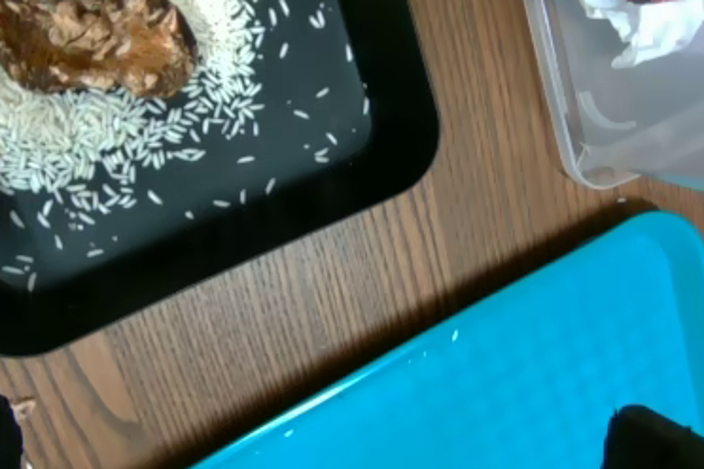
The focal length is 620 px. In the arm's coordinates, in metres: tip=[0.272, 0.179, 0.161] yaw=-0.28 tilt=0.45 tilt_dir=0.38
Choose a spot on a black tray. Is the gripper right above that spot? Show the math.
Black tray: pixel (175, 250)
Going straight down, the gripper lands at: (166, 223)
Error right in the picture ≈ 0.003 m
Error up in the picture ≈ -0.011 m
Picture right, in the arm's axes = (cos(yaw), sin(yaw)) = (cos(-0.28), sin(-0.28)) = (0.961, -0.276)
Picture up, in the arm's axes = (-sin(yaw), cos(yaw)) = (0.276, 0.961)
Move = error right * picture right + error up * picture up = 0.003 * (0.961, -0.276) + (-0.011) * (0.276, 0.961) = (0.000, -0.011) m
Target = tip + move = (0.272, 0.179) + (0.000, -0.011) = (0.272, 0.168) m
Distance to move = sqrt(0.000^2 + (-0.011)^2) = 0.011 m
Lined up (within 0.02 m)? 0.011 < 0.02, so yes
